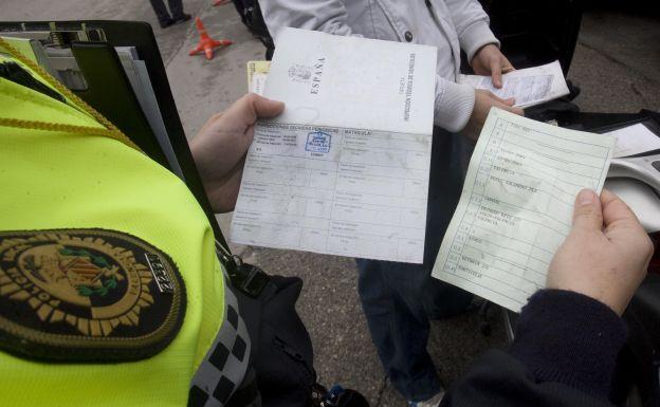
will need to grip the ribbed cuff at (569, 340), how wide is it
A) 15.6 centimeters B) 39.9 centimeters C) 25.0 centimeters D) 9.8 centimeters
D
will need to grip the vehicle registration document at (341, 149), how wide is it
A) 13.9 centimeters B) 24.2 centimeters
B
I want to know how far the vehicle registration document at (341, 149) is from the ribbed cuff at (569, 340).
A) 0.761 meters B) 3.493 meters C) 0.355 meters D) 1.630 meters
C
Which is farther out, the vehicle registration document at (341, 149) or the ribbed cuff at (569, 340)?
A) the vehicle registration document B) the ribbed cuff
A
